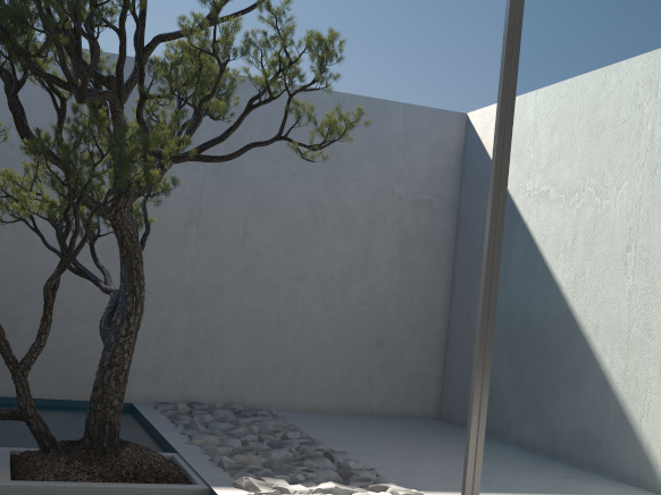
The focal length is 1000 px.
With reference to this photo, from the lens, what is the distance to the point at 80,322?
7999 mm

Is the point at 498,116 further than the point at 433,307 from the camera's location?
No

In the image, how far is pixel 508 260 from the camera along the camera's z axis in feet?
8.64

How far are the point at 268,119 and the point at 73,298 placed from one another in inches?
84.9

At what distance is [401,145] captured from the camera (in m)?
8.86

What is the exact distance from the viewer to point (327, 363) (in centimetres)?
861

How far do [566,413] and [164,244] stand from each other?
5.90 meters

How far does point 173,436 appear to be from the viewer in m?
6.49

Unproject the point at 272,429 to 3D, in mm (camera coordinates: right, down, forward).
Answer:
(-410, 1283, 7040)

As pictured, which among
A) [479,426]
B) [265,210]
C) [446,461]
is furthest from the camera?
[265,210]

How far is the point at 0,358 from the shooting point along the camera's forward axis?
7817 millimetres

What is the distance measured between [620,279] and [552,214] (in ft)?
0.92

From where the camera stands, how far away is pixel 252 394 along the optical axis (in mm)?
8401

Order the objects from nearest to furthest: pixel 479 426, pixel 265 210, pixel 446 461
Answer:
pixel 479 426
pixel 446 461
pixel 265 210

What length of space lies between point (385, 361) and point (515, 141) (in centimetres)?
625

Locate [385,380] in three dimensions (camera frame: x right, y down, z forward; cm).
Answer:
(49, 117, 876)

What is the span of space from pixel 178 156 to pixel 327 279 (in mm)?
3981

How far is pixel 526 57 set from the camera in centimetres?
266

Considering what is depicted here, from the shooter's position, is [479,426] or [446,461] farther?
[446,461]

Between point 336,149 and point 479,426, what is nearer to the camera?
point 479,426

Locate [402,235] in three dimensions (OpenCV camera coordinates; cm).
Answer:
(64, -10, 884)

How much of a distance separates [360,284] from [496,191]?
20.1 feet

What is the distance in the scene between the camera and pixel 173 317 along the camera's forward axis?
8.22 m
